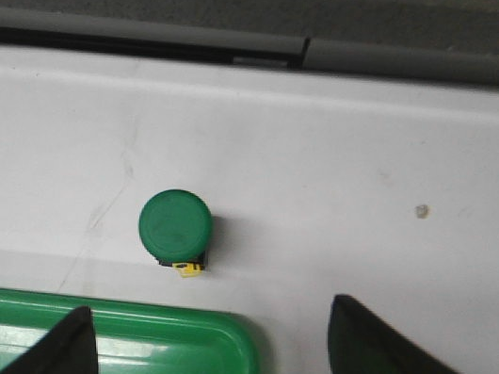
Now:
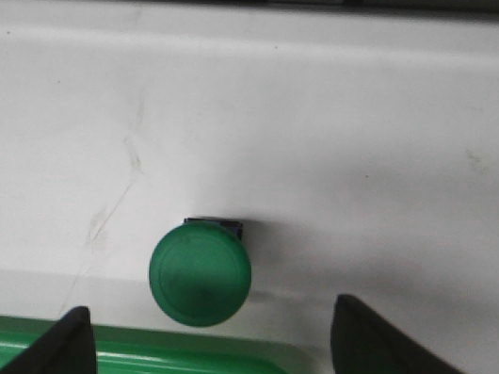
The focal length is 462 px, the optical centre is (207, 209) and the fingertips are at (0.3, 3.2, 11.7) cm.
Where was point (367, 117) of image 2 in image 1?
[305, 144]
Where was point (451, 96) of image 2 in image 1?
[365, 131]
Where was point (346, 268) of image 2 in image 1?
[291, 255]
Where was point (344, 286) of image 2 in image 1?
[289, 269]
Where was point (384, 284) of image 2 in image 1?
[319, 267]
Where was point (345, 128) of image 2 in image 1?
[289, 151]
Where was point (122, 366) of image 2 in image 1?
[110, 320]
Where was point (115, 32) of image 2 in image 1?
[118, 78]
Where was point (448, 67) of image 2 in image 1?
[362, 111]
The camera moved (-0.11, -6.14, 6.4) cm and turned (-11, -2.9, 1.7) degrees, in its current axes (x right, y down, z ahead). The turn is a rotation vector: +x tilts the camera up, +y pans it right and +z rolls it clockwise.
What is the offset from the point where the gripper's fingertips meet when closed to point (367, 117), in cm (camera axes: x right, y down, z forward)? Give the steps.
Same point in image 1: (305, 144)
Lens distortion: small
Corrected for the turn = (305, 144) rotated by (11, 2.9, -1.7) degrees = (332, 45)
Shift in y = 45 - 117 = -72 px
Pixels from centre = 45 - 209 = -164 px
Depth = (focal length · move down - pixels from centre · move ahead) / shift = (462 · (-6.14) - (-164) · 6.4) / (-72) = (-2836.68 - (-1049.6)) / (-72) = -1787.08 / (-72) = 24.8 cm
Right of the camera = (x - centre x) · depth / focal length = (367 - 207) · 24.8 / 462 = 8.6 cm
Down from the camera = (y - centre y) · depth / focal length = (117 - 209) · 24.8 / 462 = -4.9 cm
From the fingertips = (right, down, depth) - fingertips = (8.6, -4.9, 24.8) - (0.3, 3.2, 11.7) = (8.3, -8.1, 13.1) cm
If I closed now, would that point be between the fingertips? no
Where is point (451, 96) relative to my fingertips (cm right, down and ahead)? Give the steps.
Same point in image 1: (365, 131)
Lens distortion: small
Corrected for the turn = (365, 131) rotated by (11, 2.9, -1.7) degrees = (397, 27)
Shift in y = 27 - 96 = -69 px
Pixels from centre = 27 - 209 = -182 px
Depth = (focal length · move down - pixels from centre · move ahead) / shift = (462 · (-6.14) - (-182) · 6.4) / (-69) = (-2836.68 - (-1164.8)) / (-69) = -1671.88 / (-69) = 24.2 cm
Right of the camera ≈ 12.5 cm
Down from the camera ≈ -5.9 cm
From the fingertips = (right, down, depth) - fingertips = (12.5, -5.9, 24.2) - (0.3, 3.2, 11.7) = (12.2, -9.1, 12.5) cm
If I closed now, would that point be between the fingertips? no
